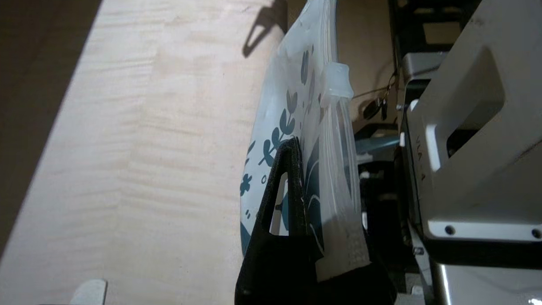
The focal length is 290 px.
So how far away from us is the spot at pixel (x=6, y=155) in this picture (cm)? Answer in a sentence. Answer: The camera is separated from the spot at pixel (x=6, y=155) by 25.7 cm.
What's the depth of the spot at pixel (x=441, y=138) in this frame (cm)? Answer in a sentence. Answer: The z-distance from the camera to the spot at pixel (x=441, y=138) is 36.8 cm.
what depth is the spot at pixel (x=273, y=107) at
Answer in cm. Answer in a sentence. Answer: The spot at pixel (x=273, y=107) lies at roughly 16.0 cm from the camera.
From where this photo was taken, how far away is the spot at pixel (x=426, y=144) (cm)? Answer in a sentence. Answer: The z-distance from the camera to the spot at pixel (x=426, y=144) is 36.0 cm.
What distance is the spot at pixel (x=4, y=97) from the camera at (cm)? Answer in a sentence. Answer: From the lens, the spot at pixel (x=4, y=97) is about 28.6 cm away.
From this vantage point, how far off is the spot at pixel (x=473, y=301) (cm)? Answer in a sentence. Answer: The distance from the camera to the spot at pixel (x=473, y=301) comes out to 30.0 cm.
